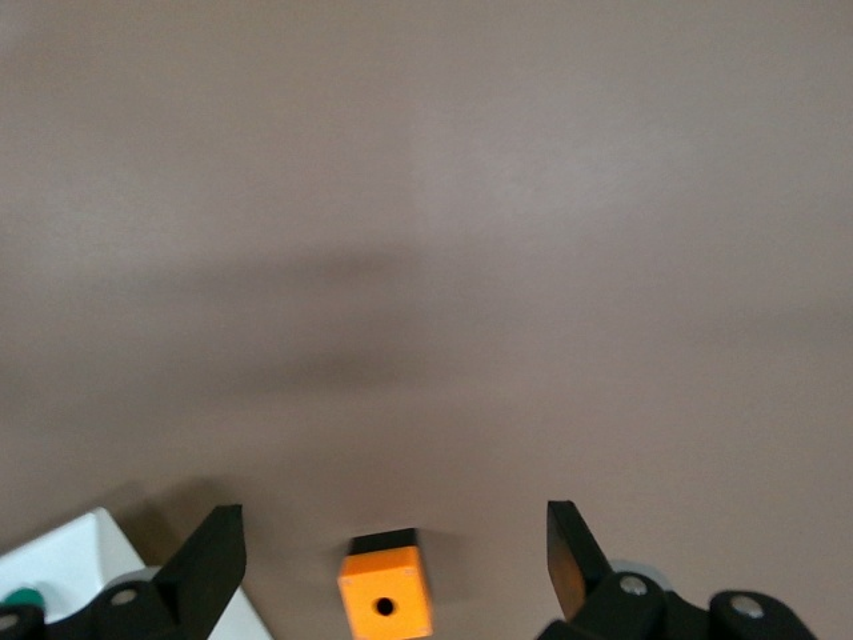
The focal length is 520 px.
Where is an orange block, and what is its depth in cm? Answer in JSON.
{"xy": [383, 580], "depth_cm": 48.0}
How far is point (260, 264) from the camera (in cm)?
49.1
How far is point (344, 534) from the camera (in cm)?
54.5
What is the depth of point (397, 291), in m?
0.49
